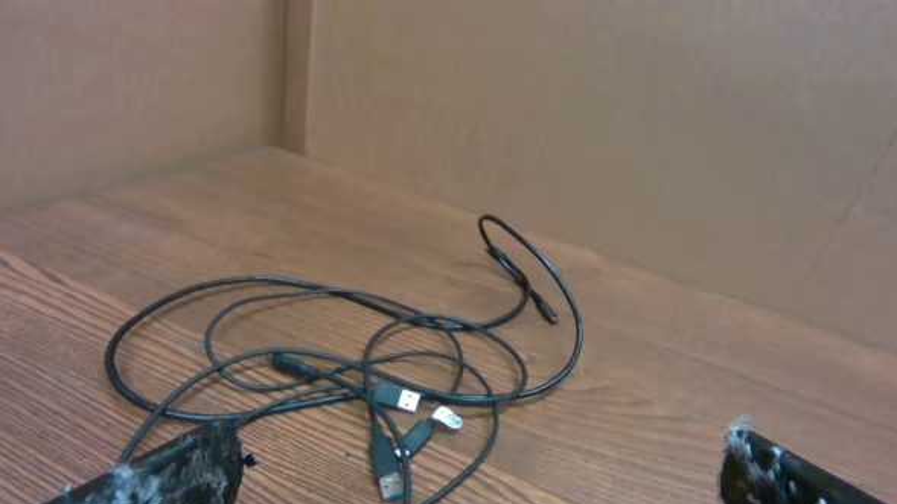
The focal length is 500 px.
Operator: Along the viewing direction, how far away is the small plug at x=390, y=395? In mm, please.
Robot: 332 millimetres.
Operator: Tell me which way, left or right, the TCP should go for the small plug at x=390, y=395.
Robot: Left.
